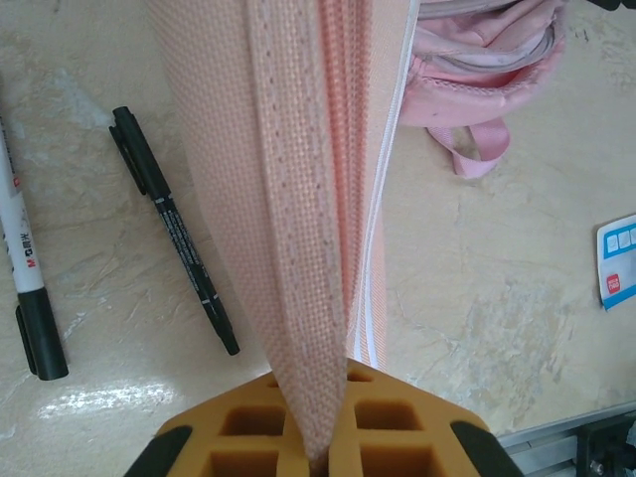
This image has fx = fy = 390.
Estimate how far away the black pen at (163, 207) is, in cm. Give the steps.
Actual size ≈ 14.1 cm
Edges: (115, 109), (235, 354)
Size in pixels = √((235 - 115)² + (354 - 109)²) = 273 px
Distance = focal length × actual size / size in pixels = 390 × 14.1 / 273 = 20.1 cm
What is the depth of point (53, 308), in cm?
18.2
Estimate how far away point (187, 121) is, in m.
0.06
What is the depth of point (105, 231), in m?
0.19
